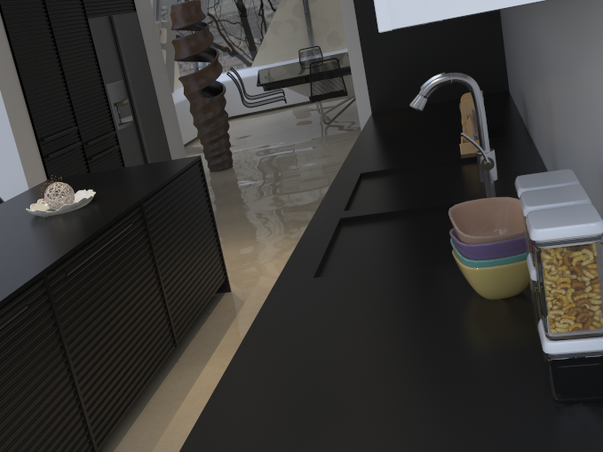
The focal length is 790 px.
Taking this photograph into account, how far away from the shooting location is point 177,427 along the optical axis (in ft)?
10.8

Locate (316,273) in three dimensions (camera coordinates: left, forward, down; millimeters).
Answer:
(-42, 2225, 133)

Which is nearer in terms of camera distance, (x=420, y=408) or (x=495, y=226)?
(x=420, y=408)

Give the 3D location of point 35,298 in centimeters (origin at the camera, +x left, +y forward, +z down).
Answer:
(93, 273, 26)

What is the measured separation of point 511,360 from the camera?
152 centimetres

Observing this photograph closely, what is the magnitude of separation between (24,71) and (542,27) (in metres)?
4.09

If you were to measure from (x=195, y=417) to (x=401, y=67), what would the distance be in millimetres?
2491

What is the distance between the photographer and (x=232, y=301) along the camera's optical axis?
4617 mm

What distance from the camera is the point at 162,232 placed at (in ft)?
12.8

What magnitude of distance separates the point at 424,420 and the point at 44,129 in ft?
15.9

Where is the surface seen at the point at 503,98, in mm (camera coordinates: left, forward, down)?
(-1133, 4459, -716)

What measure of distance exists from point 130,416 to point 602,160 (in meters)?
2.51

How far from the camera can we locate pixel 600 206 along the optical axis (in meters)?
1.67

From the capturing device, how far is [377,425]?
4.52ft

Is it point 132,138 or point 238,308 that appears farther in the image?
point 132,138

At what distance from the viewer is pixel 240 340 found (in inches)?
159

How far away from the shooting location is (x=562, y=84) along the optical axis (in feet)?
6.75

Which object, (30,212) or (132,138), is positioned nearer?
(30,212)

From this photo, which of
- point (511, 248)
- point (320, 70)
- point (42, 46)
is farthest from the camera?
point (320, 70)

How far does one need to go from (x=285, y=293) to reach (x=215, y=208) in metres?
4.97

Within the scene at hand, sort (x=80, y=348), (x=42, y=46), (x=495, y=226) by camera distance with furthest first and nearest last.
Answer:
(x=42, y=46)
(x=80, y=348)
(x=495, y=226)

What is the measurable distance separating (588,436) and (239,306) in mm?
3376

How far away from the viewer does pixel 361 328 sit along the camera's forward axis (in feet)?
5.87
